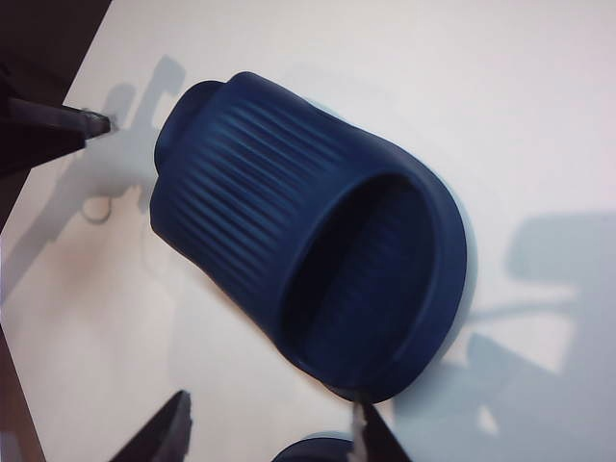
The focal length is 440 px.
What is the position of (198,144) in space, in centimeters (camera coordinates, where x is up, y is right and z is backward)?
(4.0, -5.4, -20.6)

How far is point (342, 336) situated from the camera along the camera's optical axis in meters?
0.189

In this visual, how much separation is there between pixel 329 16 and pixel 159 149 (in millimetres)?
158

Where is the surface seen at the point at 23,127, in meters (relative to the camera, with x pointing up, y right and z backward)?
(0.061, -0.172, -0.260)

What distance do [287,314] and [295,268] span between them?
0.025 m

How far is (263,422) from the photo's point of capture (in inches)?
9.03

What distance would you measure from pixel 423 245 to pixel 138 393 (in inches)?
9.37

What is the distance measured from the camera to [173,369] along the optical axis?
0.290 metres

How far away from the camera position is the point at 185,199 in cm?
20.5

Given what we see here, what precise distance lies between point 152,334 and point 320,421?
0.533ft

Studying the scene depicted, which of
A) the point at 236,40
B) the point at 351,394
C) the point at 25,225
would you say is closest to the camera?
the point at 351,394

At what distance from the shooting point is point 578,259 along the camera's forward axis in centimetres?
16.1

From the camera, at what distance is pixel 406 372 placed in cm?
16.6

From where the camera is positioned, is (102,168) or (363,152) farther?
(102,168)

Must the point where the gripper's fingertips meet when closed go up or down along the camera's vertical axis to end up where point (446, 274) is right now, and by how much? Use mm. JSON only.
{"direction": "up", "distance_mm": 20}

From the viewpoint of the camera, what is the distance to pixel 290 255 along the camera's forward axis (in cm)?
18.0

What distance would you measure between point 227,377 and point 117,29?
1.696 feet

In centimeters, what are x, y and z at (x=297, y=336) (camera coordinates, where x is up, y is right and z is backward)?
(-4.8, -0.7, -19.8)

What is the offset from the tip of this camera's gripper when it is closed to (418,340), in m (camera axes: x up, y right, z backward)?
(-0.004, 0.048, -0.067)

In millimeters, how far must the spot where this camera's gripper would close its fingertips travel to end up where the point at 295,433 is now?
134

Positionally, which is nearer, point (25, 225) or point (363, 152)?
point (363, 152)

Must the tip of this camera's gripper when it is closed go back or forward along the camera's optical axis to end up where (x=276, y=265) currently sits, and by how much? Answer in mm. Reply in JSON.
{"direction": "forward", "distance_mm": 86}

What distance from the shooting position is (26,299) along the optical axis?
0.496 m

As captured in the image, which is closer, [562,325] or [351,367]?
[562,325]

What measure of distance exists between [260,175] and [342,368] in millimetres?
89

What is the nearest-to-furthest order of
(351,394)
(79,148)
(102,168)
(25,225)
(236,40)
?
(351,394)
(79,148)
(236,40)
(102,168)
(25,225)

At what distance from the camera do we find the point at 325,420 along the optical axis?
0.207 metres
